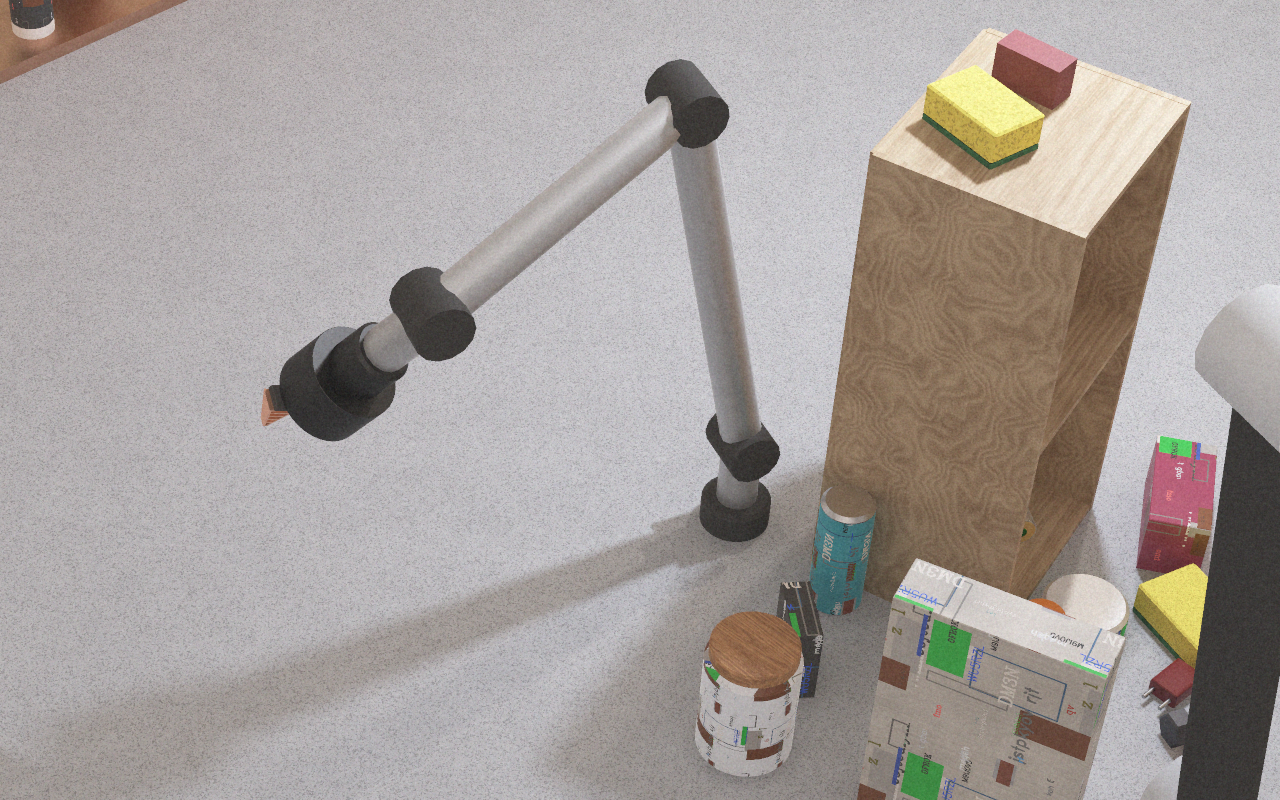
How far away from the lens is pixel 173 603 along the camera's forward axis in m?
2.476

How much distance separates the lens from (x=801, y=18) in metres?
3.279

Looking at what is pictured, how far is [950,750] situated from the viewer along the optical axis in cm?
222.0

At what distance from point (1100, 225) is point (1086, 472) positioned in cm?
30.1

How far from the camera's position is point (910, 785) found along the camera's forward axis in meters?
2.270

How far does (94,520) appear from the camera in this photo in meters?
2.552

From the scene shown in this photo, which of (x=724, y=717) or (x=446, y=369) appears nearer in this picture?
(x=724, y=717)

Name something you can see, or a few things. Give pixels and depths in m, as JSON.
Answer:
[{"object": "sponge", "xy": [983, 117], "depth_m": 2.209}, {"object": "charger", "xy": [1172, 684], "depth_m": 2.448}]

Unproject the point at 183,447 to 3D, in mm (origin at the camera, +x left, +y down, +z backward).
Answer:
(464, 48, -2636)

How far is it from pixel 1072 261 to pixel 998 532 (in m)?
0.330

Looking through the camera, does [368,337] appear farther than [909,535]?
No

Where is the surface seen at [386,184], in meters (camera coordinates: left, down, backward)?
(0.291, -0.247, -2.977)

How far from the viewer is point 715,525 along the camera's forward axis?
2.569m

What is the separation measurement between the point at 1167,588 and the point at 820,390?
0.445 metres

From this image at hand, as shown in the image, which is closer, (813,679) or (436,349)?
(436,349)

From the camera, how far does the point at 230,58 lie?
3.144 m

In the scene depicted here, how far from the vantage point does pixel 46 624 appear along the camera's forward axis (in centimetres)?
244.7

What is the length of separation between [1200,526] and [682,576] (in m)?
0.509
